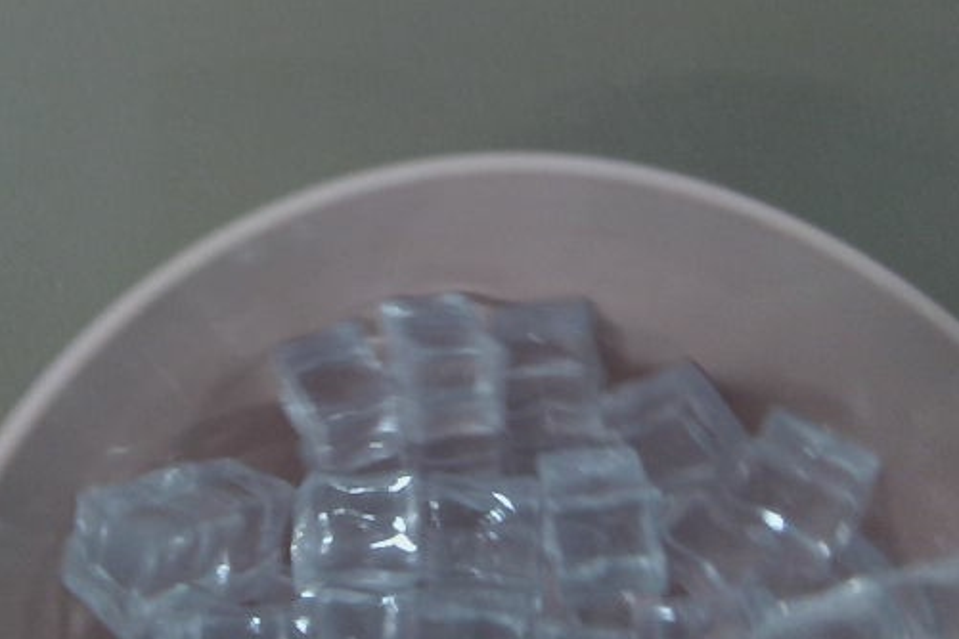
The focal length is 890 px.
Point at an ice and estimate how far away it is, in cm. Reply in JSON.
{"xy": [337, 393], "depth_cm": 20.5}
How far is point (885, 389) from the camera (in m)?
0.19
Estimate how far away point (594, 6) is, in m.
0.28
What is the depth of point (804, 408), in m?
0.20
